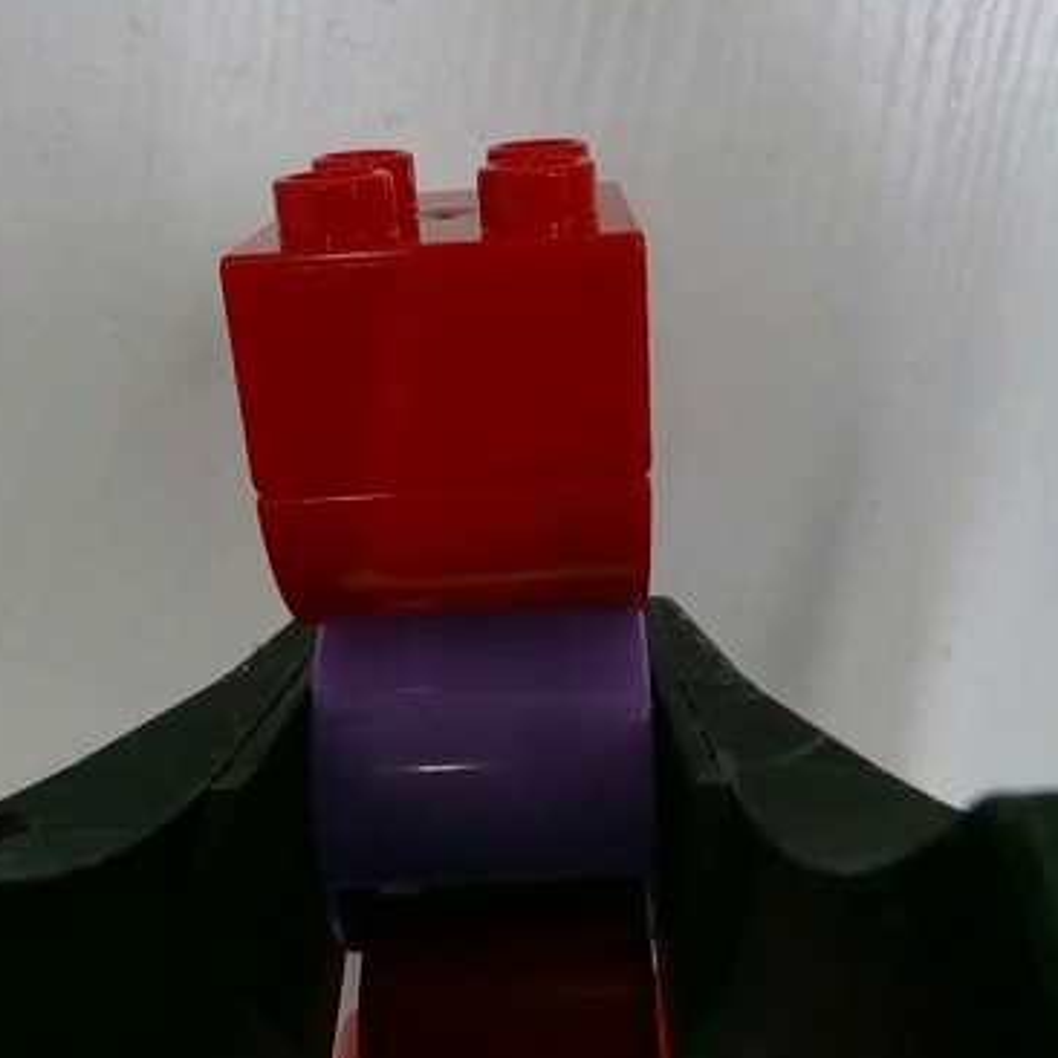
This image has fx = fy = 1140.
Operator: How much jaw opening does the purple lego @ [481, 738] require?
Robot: 3.0 cm
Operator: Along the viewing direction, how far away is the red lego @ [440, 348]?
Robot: 8.6 cm
